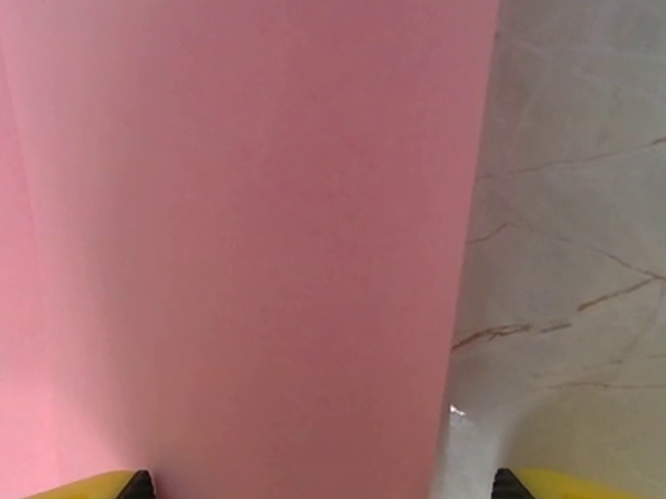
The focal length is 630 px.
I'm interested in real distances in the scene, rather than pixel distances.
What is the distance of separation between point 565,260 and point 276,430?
51 millimetres

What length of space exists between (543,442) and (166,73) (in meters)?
0.075

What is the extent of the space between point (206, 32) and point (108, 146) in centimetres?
2.3

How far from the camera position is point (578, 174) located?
7.8cm

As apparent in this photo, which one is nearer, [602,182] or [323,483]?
[602,182]

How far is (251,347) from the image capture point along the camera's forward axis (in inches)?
3.81

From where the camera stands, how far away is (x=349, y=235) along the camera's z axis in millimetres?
87

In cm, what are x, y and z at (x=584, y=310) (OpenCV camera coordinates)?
(3.3, 0.8, 8.3)

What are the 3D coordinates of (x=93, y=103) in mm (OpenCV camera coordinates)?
(-35, -21, 92)

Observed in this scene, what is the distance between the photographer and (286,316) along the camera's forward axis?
9.3 cm

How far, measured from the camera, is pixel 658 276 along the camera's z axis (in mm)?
79

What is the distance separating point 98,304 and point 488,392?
0.063 metres

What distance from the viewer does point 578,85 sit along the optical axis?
0.075 metres

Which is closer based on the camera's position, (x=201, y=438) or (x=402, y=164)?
(x=402, y=164)

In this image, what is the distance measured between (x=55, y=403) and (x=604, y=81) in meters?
0.104

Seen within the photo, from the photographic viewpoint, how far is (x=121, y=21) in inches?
3.41

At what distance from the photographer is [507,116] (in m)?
0.079

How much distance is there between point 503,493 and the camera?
0.086 metres

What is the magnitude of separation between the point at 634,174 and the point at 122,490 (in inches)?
2.96

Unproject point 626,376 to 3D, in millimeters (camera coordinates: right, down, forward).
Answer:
(39, 17, 85)

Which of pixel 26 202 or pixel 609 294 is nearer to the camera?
pixel 609 294
